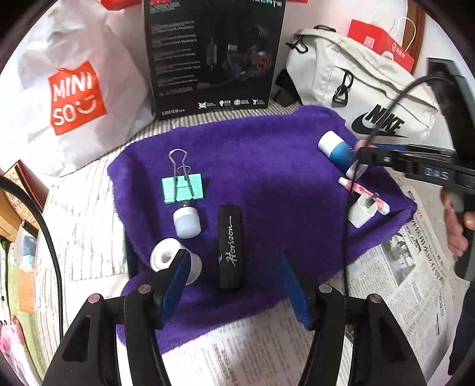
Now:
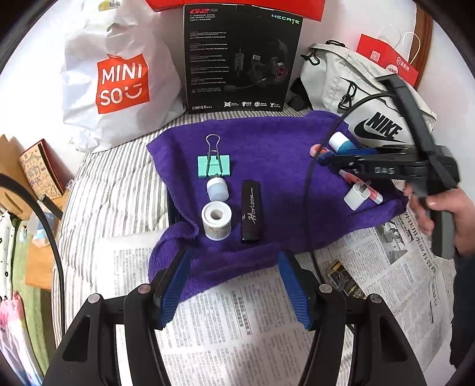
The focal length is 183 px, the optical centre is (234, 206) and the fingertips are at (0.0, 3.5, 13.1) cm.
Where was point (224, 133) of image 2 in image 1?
[195, 143]
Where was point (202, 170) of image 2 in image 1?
[169, 195]
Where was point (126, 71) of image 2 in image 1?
[76, 83]
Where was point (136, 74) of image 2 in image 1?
[86, 85]
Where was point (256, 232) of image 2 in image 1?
[236, 276]
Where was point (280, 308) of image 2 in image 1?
[271, 357]
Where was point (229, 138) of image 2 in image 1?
[202, 148]
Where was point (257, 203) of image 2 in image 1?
[237, 236]
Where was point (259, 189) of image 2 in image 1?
[240, 215]
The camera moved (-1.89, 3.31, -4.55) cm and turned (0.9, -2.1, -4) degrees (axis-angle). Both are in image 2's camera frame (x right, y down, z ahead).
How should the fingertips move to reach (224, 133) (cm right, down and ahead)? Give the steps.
Same point in image 1: (195, 143)
Lens distortion: small
With the camera's turn undone = (195, 143) rotated by (-0.9, 2.1, 4) degrees = (206, 144)
Parallax in x = 206 - 224 = -18 px
Pixels from centre = 206 - 234 = -28 px
Depth = (focal length × move right - pixels from centre × move ahead) / parallax = (183 × (-1.89) - (-28) × (-4.55)) / (-18) = (-345.87 - 127.4) / (-18) = -473.27 / (-18) = 26.3 cm
Right of the camera ≈ -1.6 cm
Down from the camera ≈ -11.2 cm
From the fingertips = (right, down, depth) - fingertips = (-1.6, -11.2, 26.3) - (0.0, 3.5, 13.1) = (-1.6, -14.7, 13.2) cm
Between the fingers? no
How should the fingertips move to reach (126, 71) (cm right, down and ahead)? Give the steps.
Same point in image 1: (76, 83)
Lens distortion: too large to triangulate
Depth ≈ 16.1 cm
Right of the camera ≈ -14.5 cm
Down from the camera ≈ -18.0 cm
From the fingertips = (right, down, depth) - fingertips = (-14.5, -18.0, 16.1) - (0.0, 3.5, 13.1) = (-14.5, -21.5, 3.0) cm
Between the fingers? no
